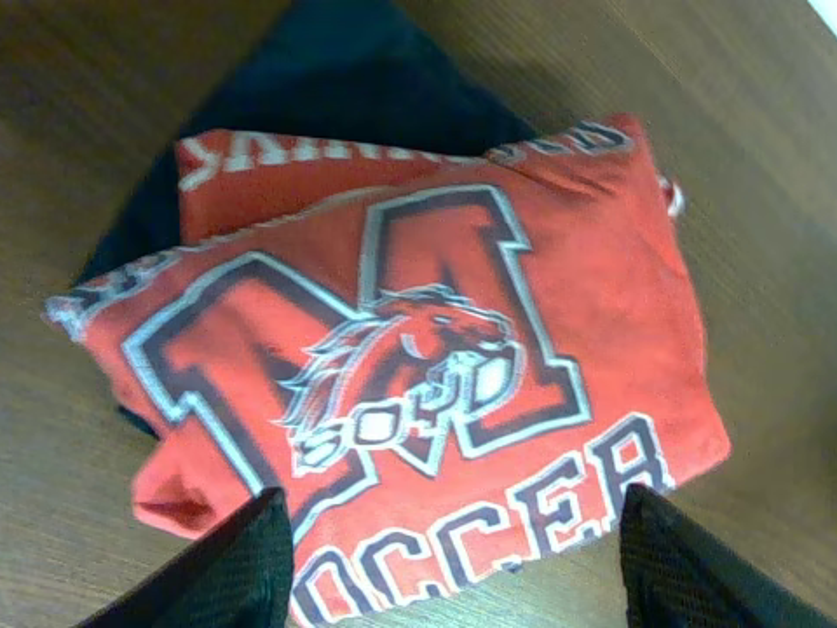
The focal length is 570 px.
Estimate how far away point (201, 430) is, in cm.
19.6
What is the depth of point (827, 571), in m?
0.486
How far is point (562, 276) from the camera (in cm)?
22.9
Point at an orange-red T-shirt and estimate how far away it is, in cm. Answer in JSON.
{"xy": [410, 354], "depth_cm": 20.5}
